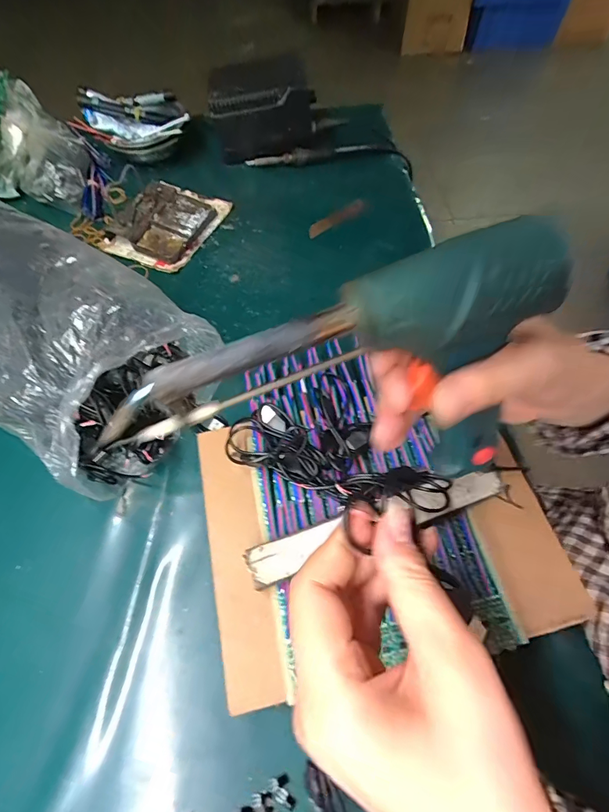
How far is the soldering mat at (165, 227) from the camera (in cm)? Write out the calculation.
Opposite edges: (98, 246), (232, 204)
Actual size ≈ 18.8 cm
Apparent size = √((232 - 98)² + (246 - 204)²) = 140 px
Focal length ≈ 400 px
Distance = focal length × actual size / apparent size = 400 × 18.8 / 140 = 53.7 cm
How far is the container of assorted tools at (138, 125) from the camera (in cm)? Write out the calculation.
Opposite edges: (72, 123), (184, 129)
Actual size ≈ 16.5 cm
Apparent size = √((184 - 72)² + (129 - 123)²) = 112 px
Distance = focal length × actual size / apparent size = 400 × 16.5 / 112 = 58.9 cm
